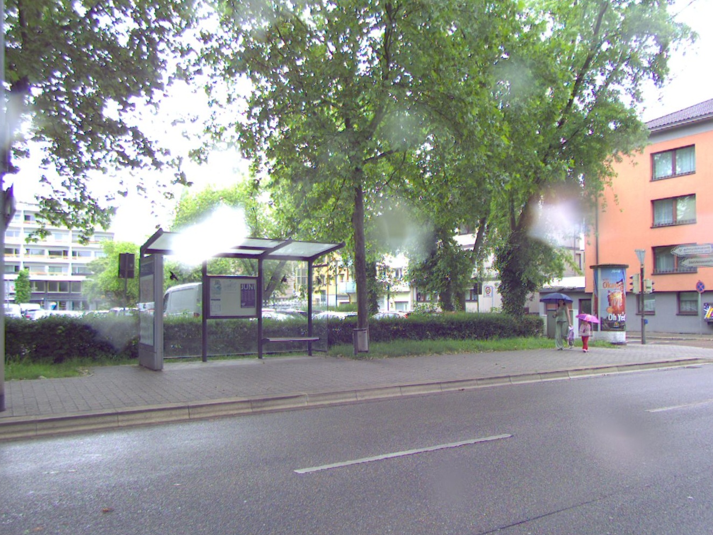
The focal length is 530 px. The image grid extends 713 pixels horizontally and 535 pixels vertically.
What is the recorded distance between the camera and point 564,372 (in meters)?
12.6

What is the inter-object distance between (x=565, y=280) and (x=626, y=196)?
6688mm

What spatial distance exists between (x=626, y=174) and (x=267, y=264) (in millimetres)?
27466

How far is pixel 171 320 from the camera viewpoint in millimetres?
13919

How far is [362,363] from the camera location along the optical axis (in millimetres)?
11673

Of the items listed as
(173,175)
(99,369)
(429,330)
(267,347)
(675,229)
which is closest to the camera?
(99,369)

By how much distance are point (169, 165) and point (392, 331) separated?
9.34 metres

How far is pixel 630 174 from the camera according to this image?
35527 millimetres

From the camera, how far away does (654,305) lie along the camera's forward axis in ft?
113

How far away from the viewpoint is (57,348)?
12.0 metres

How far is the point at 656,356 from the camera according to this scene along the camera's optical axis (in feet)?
49.3

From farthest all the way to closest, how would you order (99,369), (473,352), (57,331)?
(473,352), (57,331), (99,369)

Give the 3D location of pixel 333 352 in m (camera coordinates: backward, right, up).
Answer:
(-13.79, -0.61, -2.16)

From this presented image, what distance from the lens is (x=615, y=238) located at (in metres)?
36.1

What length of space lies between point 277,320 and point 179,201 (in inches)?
1337

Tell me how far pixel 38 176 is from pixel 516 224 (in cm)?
1704

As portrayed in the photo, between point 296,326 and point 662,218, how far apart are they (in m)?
28.0

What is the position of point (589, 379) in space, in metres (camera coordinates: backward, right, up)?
(-11.32, 4.77, -2.22)

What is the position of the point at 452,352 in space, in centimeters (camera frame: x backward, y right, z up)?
(-1437, 255, -220)

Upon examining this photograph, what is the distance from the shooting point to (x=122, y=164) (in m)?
11.4

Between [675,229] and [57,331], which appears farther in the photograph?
[675,229]

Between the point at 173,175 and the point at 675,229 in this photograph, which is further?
the point at 675,229

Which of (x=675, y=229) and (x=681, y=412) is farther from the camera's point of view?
(x=675, y=229)
